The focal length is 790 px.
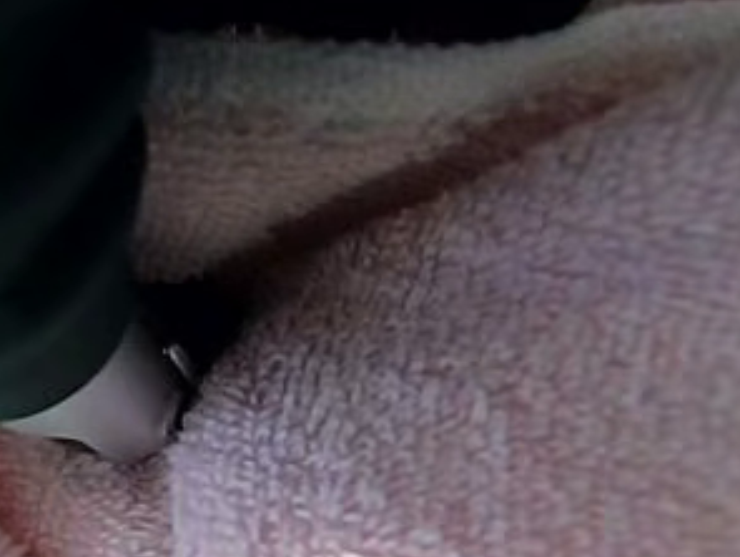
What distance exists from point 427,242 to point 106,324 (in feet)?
0.11

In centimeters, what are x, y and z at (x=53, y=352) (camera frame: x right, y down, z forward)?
(-3.2, 0.7, 7.6)

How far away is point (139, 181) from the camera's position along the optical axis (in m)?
0.08

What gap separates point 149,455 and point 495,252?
0.04 metres

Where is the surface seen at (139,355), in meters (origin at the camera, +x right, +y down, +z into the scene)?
(-0.024, 0.007, 0.080)

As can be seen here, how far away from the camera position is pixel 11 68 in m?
0.06

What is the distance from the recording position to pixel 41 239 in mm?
71

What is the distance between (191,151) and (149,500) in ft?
0.12

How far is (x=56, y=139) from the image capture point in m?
0.07

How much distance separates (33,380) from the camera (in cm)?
7.7

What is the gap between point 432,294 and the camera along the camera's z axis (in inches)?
3.15

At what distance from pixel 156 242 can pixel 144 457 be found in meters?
0.02

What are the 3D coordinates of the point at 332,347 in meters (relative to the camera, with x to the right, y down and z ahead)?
(-0.004, 0.007, 0.080)

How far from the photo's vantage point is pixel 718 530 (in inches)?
3.56

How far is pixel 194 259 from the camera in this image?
0.08 metres

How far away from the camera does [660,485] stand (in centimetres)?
9.2

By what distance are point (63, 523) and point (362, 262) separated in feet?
0.14
